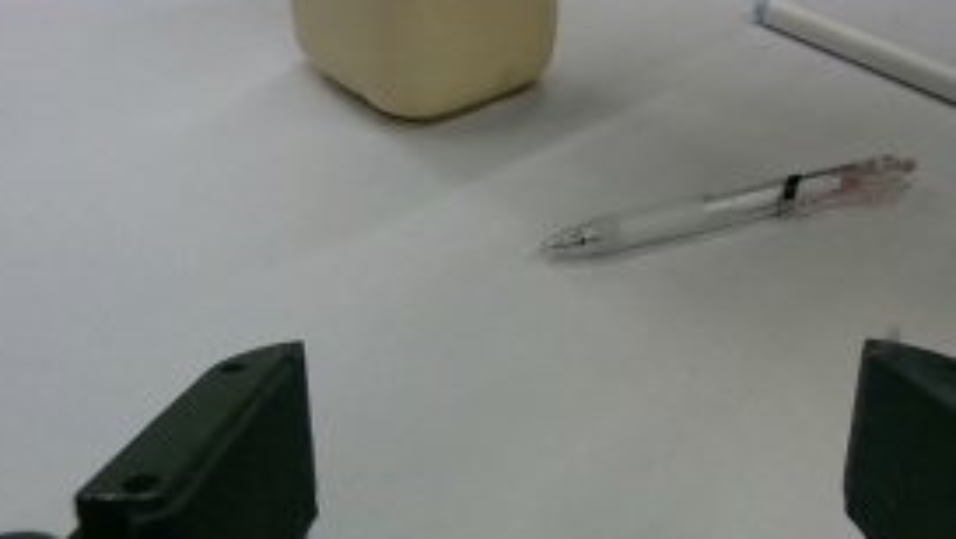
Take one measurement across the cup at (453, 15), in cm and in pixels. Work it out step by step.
Actual span ≈ 9.7 cm
Edge pixels: (292, 15), (555, 15)
Span in pixels = 555 − 292 = 263 px
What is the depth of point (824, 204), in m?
0.266
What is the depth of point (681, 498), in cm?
17.3
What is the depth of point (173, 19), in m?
0.331
